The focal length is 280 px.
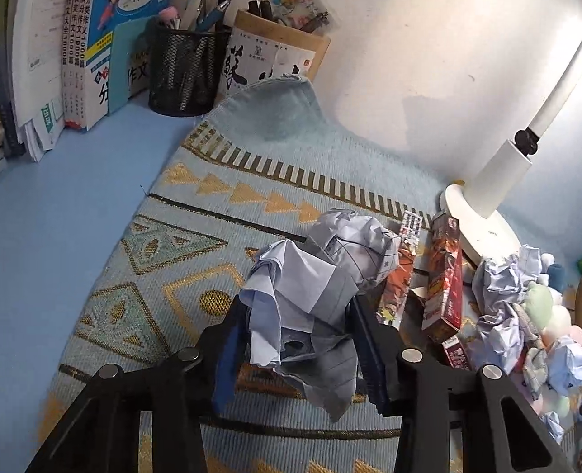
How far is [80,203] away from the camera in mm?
156

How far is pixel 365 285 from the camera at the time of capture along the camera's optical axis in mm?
161

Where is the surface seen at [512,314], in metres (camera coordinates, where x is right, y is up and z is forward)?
(0.151, -0.055, 0.141)

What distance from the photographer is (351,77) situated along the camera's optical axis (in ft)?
0.927

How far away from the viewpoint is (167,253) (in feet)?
0.518

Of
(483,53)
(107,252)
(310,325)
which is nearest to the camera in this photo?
(310,325)

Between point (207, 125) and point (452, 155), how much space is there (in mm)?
322

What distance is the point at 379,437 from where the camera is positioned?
12.0 cm

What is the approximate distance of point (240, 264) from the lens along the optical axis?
0.170m

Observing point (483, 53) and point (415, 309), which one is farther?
point (483, 53)

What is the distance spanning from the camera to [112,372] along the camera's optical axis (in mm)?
62

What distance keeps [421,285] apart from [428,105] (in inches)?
9.11

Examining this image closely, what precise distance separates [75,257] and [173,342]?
0.082m

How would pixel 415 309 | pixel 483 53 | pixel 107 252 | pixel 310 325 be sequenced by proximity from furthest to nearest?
pixel 483 53, pixel 415 309, pixel 107 252, pixel 310 325

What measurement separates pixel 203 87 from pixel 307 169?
143mm

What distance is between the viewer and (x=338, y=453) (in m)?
0.110

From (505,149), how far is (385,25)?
0.199m

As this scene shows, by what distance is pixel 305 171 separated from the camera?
0.838 ft

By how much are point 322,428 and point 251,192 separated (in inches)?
6.72

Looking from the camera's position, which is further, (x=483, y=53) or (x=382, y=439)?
(x=483, y=53)

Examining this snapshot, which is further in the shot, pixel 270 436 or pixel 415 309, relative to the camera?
pixel 415 309

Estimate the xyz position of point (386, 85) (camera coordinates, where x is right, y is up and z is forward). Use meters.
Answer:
(0.113, 0.181, 0.283)

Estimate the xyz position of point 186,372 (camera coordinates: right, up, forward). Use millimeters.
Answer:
(-29, -38, 67)
